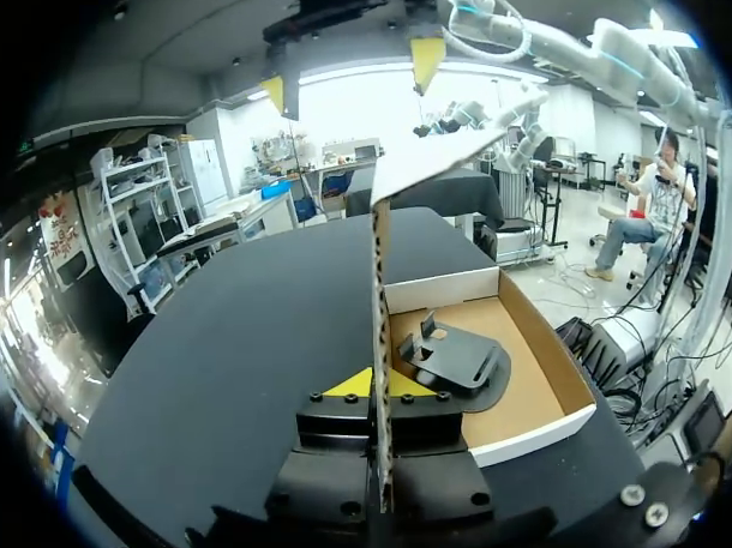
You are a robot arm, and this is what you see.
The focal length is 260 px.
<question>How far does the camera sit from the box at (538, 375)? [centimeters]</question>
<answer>From the viewpoint of this photo, the box at (538, 375) is 18.0cm away.</answer>
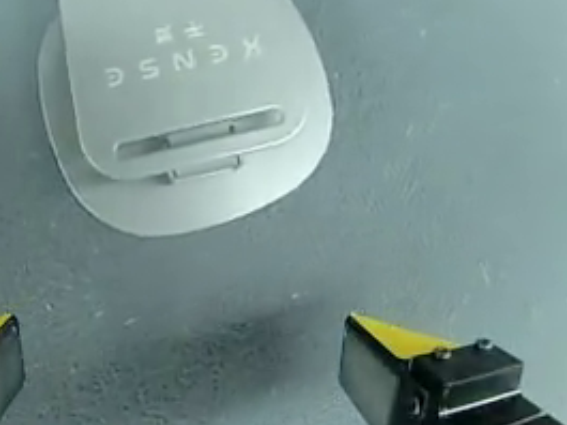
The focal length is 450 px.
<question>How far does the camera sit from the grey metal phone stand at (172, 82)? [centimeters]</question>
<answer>From the viewpoint of this photo, the grey metal phone stand at (172, 82) is 10.7cm away.</answer>
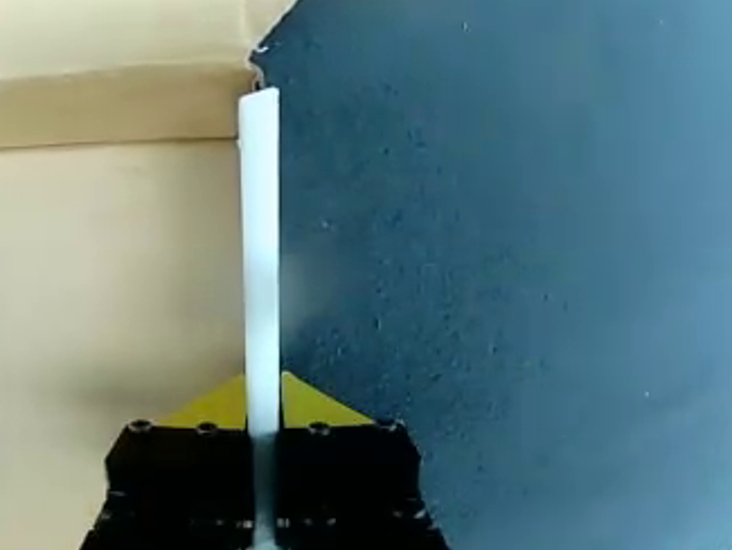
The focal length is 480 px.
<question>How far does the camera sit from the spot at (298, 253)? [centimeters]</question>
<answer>From the viewpoint of this photo, the spot at (298, 253) is 11.0cm away.</answer>
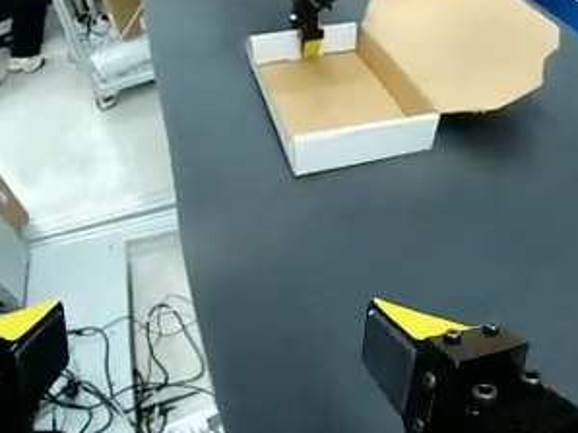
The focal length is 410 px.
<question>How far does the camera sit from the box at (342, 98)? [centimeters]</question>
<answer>From the viewpoint of this photo, the box at (342, 98) is 43.1cm away.</answer>
